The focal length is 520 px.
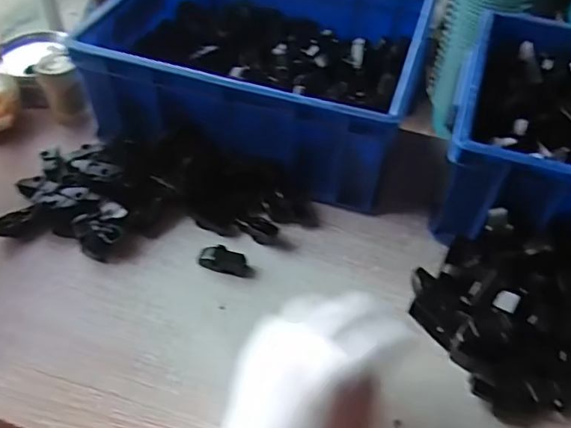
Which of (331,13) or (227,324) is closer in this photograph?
(227,324)

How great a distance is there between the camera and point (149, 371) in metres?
0.423

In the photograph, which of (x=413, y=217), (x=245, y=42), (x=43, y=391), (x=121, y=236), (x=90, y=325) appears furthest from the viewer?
(x=245, y=42)

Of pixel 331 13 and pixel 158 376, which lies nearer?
pixel 158 376

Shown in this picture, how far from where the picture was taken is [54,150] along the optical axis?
561 mm

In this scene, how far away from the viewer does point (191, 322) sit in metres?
0.449

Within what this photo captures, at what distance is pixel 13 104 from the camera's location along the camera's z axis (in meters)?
0.596

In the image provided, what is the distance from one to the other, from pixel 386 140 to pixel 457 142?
0.204 ft

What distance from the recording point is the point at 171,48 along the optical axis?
2.247ft

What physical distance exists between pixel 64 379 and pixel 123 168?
219mm

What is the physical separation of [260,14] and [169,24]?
12.2 centimetres

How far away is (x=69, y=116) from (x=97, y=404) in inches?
14.07

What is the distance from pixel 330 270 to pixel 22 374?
26.7 centimetres

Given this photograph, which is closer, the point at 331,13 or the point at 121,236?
the point at 121,236

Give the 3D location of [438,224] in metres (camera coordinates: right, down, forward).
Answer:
(0.151, 0.010, 0.515)

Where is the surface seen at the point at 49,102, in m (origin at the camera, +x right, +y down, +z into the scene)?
(-0.275, -0.130, 0.606)

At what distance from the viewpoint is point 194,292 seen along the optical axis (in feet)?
1.523

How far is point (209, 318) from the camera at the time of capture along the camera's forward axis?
45.1cm

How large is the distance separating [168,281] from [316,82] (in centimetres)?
28.6

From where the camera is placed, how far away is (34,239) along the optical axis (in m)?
0.500

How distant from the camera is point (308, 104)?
45.7cm

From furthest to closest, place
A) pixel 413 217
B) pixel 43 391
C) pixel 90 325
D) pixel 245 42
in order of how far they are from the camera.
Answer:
pixel 245 42 > pixel 413 217 > pixel 90 325 > pixel 43 391

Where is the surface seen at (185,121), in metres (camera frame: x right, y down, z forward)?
(-0.098, -0.091, 0.512)
